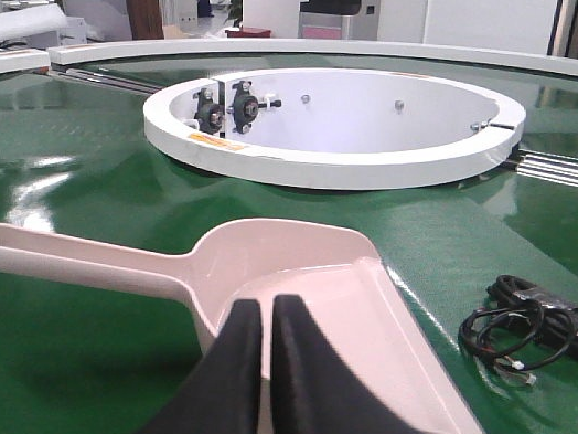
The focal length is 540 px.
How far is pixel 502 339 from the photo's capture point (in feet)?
1.329

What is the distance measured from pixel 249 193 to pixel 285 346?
1.732 feet

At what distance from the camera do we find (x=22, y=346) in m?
0.365

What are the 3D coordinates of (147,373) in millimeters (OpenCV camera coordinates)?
(-90, 99, 348)

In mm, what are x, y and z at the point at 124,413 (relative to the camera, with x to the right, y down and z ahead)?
(-95, 113, 318)

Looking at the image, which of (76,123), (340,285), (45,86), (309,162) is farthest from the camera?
(45,86)

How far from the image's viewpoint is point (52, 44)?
5.644 feet

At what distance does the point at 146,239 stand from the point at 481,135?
46.2cm

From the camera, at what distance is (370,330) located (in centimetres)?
39.6

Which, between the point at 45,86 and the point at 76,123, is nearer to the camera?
the point at 76,123

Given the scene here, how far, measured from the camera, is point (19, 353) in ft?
1.175

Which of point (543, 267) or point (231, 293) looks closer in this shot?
point (231, 293)

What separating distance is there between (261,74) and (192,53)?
589 mm

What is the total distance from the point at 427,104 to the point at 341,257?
0.710 metres

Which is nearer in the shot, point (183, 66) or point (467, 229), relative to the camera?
point (467, 229)

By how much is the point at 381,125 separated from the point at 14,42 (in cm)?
122.7

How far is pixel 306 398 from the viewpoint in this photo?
78 millimetres

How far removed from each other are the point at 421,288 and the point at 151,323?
0.217m

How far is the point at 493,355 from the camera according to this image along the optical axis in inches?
14.43

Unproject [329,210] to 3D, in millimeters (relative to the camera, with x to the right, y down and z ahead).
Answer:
(43, -7, 587)

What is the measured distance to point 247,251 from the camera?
0.419 meters

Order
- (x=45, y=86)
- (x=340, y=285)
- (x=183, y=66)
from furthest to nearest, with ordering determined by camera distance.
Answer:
(x=183, y=66) → (x=45, y=86) → (x=340, y=285)

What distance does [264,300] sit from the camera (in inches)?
16.42
